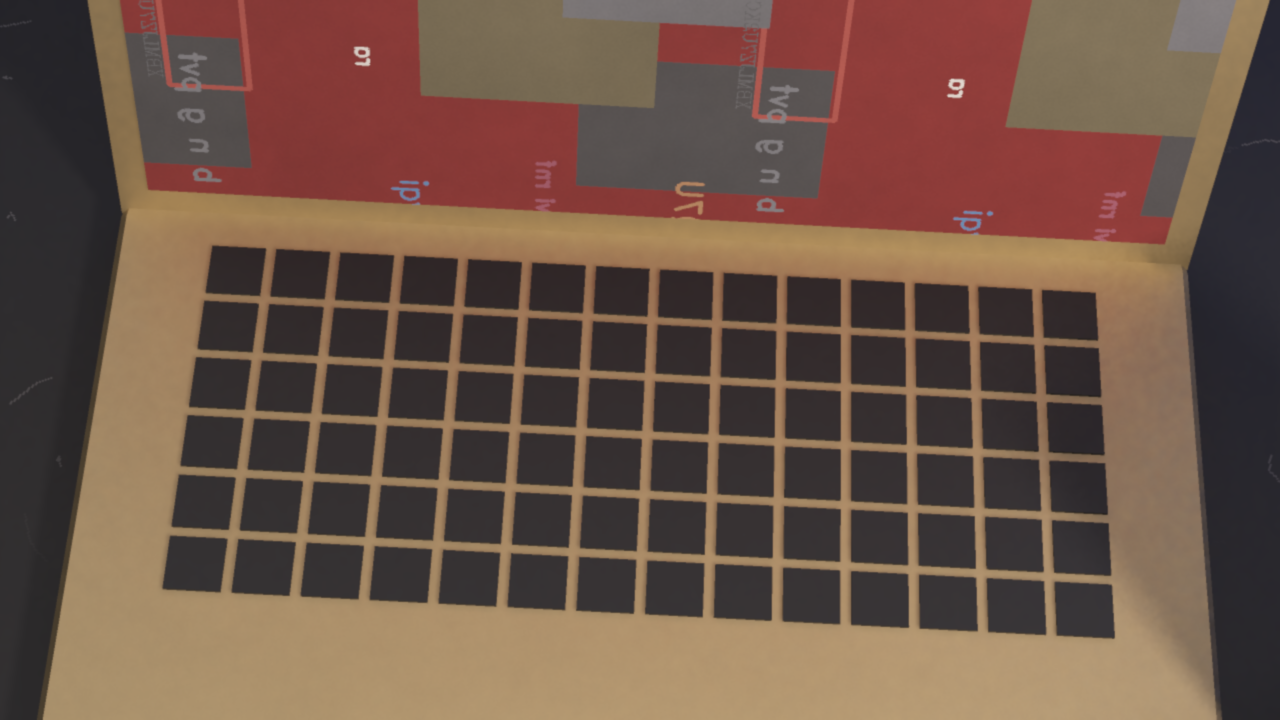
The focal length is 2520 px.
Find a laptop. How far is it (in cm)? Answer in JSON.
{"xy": [650, 362], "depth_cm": 73.3}
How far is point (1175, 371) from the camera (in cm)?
73.8
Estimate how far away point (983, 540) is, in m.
0.71
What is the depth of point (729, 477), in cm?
71.5
